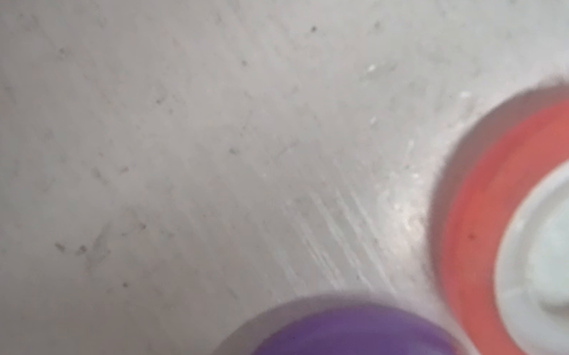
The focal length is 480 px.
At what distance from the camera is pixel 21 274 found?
8.5 cm

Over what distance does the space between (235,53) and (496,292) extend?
0.060 meters

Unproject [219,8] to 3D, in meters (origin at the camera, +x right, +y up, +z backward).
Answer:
(-0.010, 0.026, -0.077)

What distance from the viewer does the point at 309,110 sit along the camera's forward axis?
83 mm

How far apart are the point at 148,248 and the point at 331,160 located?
36mm

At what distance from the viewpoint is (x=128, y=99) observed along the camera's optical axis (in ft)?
0.258

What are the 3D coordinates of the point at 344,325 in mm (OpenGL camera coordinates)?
(10, -25, -90)

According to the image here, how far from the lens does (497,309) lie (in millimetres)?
92

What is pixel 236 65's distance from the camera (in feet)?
0.260

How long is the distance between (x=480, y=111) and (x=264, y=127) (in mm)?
36

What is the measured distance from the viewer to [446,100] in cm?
8.5

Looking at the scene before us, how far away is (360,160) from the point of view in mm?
86

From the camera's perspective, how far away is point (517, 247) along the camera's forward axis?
0.299 ft

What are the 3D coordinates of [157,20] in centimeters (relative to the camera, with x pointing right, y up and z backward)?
(-2.1, 2.4, -7.6)

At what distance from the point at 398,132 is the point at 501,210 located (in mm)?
21

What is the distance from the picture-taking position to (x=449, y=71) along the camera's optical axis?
8.3 centimetres

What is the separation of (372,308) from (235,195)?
0.104 feet

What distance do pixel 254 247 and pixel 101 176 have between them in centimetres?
3.0
